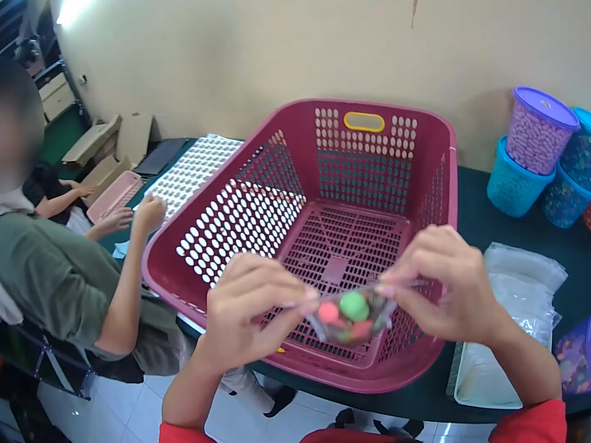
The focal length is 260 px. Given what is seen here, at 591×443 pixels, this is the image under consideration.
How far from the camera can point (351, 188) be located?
2.382 ft

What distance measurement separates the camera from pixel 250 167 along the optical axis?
55.1 centimetres

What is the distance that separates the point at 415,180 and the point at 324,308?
1.635ft

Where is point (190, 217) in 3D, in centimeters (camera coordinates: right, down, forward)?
(-19.0, -0.6, 43.8)

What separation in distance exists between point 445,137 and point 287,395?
4.002ft

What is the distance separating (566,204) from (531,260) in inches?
14.49

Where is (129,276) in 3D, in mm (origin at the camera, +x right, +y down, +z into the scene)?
(-294, 98, 379)

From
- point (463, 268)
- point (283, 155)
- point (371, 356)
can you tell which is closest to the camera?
point (463, 268)

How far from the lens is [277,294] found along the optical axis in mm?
172

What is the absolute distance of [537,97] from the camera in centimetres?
38.0

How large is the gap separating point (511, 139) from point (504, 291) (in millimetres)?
407

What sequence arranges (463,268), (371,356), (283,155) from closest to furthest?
(463,268) → (371,356) → (283,155)

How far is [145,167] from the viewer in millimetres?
1163

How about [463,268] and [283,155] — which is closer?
[463,268]

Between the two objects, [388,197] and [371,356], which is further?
[388,197]

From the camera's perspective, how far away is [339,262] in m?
0.636

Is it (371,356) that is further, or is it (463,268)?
(371,356)

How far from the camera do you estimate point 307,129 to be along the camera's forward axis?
2.087ft

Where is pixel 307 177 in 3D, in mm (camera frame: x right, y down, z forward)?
(34, -126, 733)

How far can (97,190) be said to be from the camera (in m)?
1.085

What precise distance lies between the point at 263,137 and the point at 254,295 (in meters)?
0.474

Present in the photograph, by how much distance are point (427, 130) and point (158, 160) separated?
1.190 meters

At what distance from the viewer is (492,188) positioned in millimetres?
605
